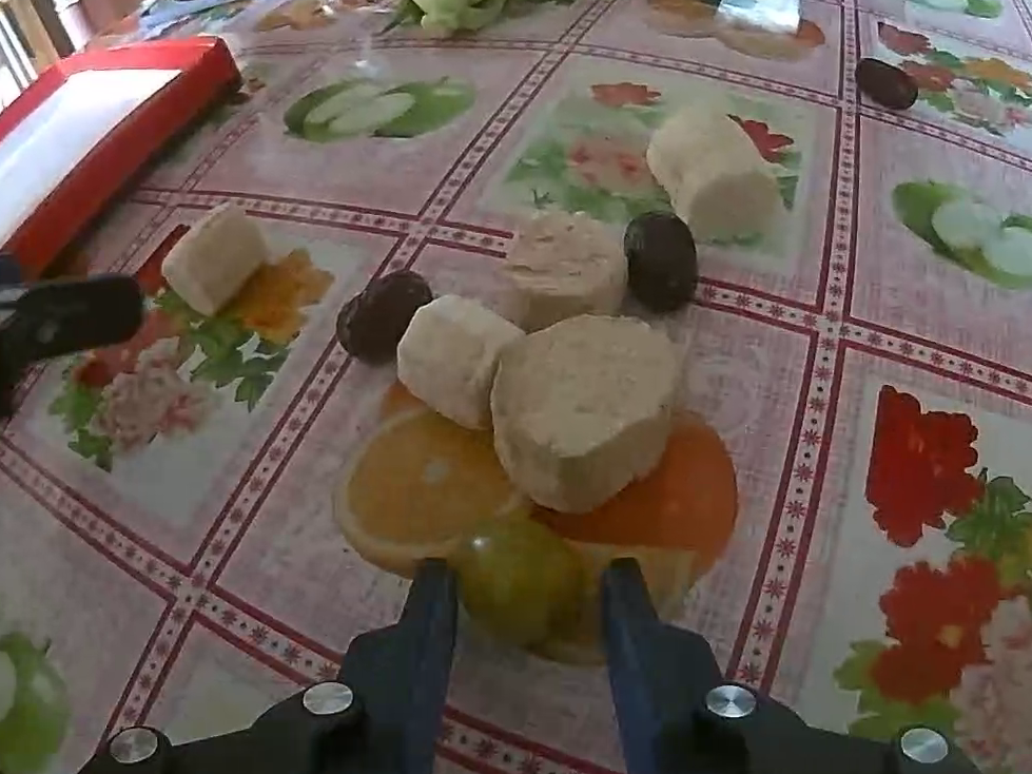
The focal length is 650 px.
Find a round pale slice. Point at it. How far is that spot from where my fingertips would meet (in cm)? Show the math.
Where the fingertips would meet: pixel (526, 589), depth ≈ 12.9 cm
Round pale slice: pixel (581, 395), depth ≈ 12.0 cm
Forward = object depth - fingertip depth = 12.0 - 12.9 = -0.9 cm
Right of the fingertips ≈ 1.0 cm
Down from the fingertips ≈ -3.9 cm
Total distance = √(forward² + right² + down²) = √((-0.9)² + 1.0² + (-3.9)²) = 4.1 cm
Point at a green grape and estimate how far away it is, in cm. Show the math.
Position in the image: (517, 572)
Edge pixels: (482, 527), (554, 627)
Size in pixels = √((554 - 482)² + (627 - 527)²) = 123 px
True size ≈ 2.4 cm
Distance from the camera = focal length · true size / size in pixels = 650 · 2.4 / 123 = 12.7 cm
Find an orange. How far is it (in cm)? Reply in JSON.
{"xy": [423, 481], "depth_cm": 14.6}
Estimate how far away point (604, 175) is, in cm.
19.4
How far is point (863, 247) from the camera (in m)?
0.167
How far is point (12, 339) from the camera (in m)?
0.089
